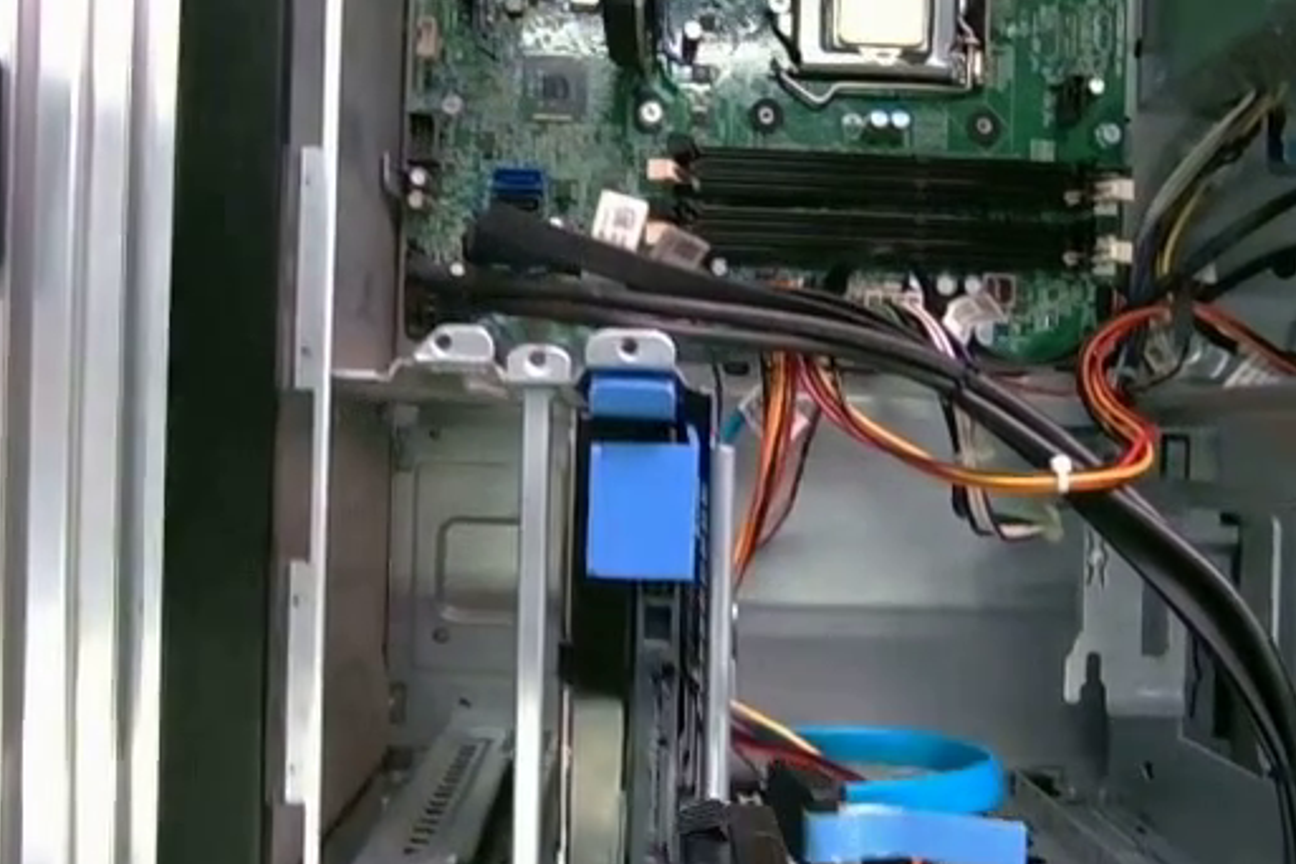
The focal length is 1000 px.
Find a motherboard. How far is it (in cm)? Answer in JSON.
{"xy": [847, 46], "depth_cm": 33.5}
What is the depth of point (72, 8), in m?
0.348
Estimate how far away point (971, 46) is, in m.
0.338
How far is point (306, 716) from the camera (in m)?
0.184
